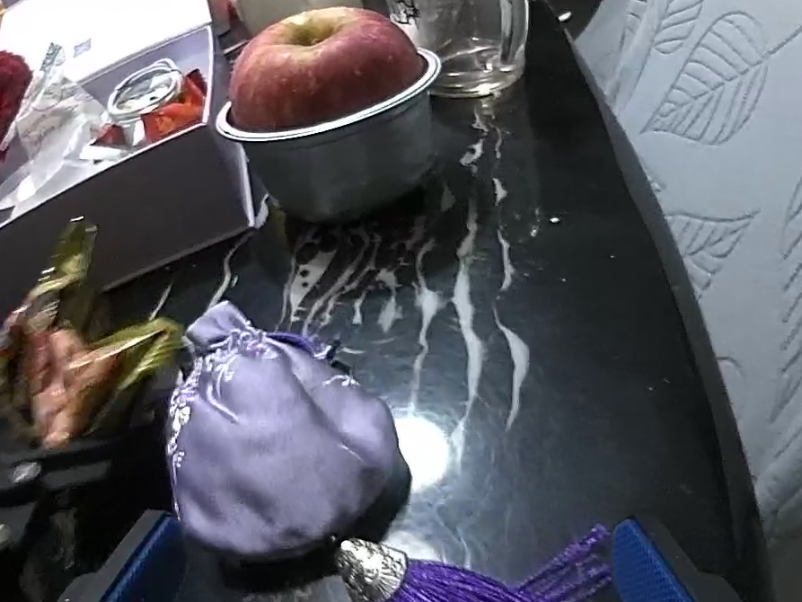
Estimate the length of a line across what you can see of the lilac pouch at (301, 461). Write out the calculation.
Physical span ≈ 6.0 cm
Endpoints: (169, 402), (378, 496)
Span in pixels = √((378 − 169)² + (496 − 402)²) = 229 px
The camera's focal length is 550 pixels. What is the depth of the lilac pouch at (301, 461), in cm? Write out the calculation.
Depth = focal length × physical span ÷ span in pixels = 550 × 6.0 ÷ 229 = 14.4 cm
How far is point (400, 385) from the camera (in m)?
0.17
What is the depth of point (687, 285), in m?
0.18
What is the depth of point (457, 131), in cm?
27.1
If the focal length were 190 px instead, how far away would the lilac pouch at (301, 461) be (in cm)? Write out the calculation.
Depth = focal length × physical span ÷ span in pixels = 190 × 6.0 ÷ 229 = 5.0 cm
